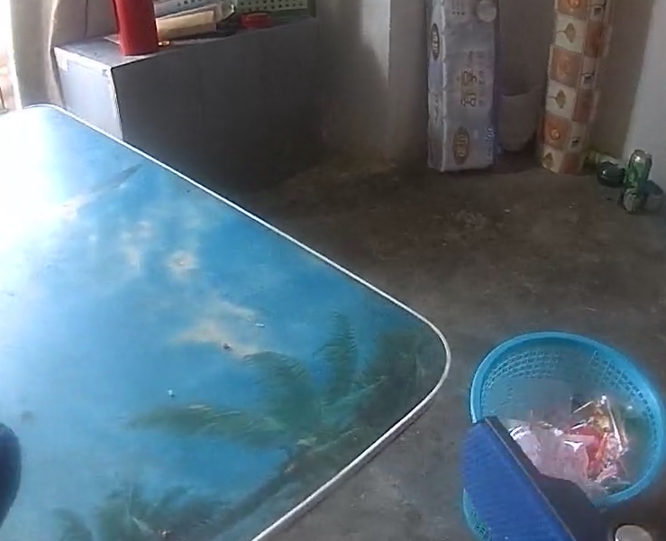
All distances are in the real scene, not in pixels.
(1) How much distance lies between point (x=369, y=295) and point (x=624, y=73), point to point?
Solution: roughly 1.516 m
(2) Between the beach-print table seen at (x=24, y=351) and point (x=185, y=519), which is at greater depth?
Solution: the beach-print table seen at (x=24, y=351)
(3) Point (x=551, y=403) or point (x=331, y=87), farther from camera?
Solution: point (x=331, y=87)
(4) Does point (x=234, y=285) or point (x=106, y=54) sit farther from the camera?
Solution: point (x=106, y=54)
